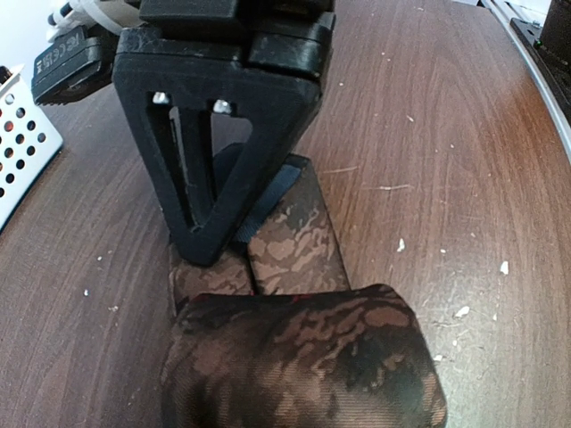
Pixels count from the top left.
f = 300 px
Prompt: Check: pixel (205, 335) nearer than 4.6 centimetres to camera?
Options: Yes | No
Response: No

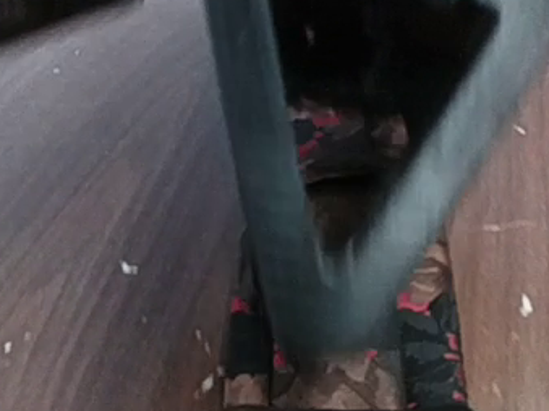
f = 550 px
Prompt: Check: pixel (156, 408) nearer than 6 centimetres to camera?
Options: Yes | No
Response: No

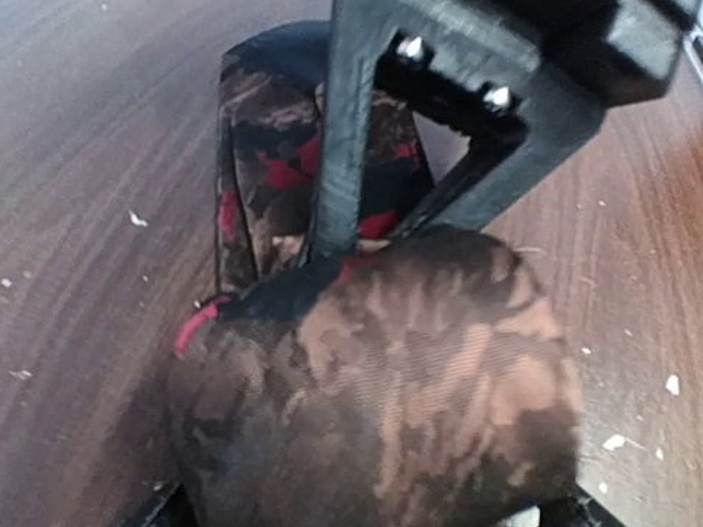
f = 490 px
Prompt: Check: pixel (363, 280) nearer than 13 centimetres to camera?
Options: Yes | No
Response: Yes

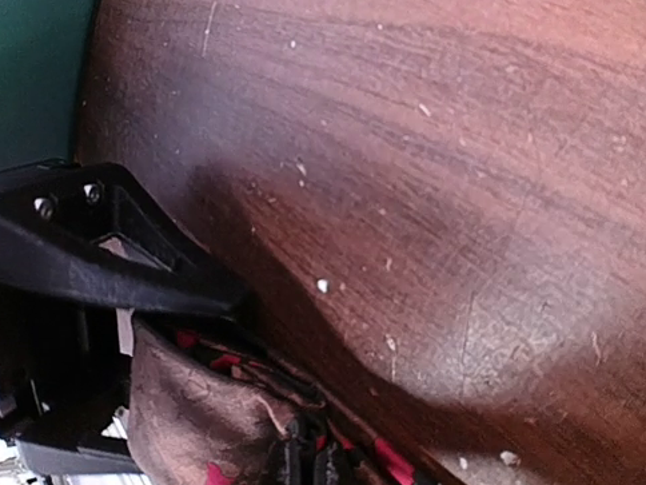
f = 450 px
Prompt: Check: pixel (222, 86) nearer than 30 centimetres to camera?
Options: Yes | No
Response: Yes

